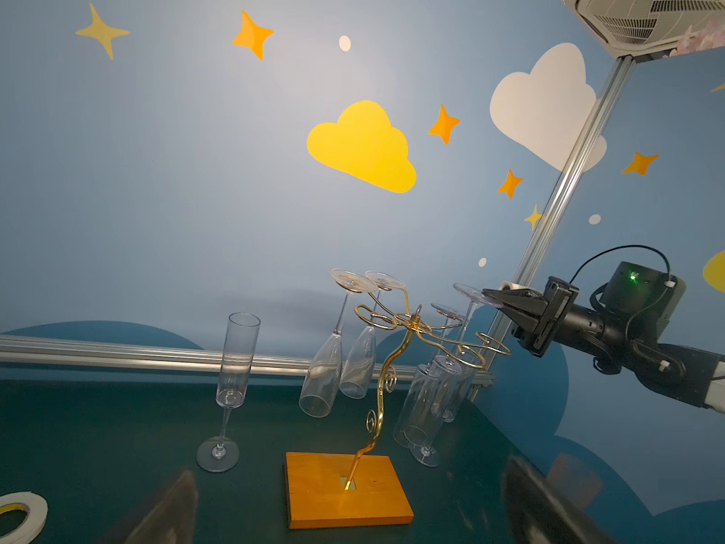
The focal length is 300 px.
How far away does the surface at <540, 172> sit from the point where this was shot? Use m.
Looks like 0.818 metres.
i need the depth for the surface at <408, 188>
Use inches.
27.0 inches from the camera.
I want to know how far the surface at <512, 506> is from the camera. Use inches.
Maybe 3.5 inches.
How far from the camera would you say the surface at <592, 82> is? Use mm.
It's roughly 787 millimetres from the lens.
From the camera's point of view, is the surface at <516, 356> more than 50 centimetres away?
yes
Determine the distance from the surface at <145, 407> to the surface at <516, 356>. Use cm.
Somewhere around 91.3 centimetres.
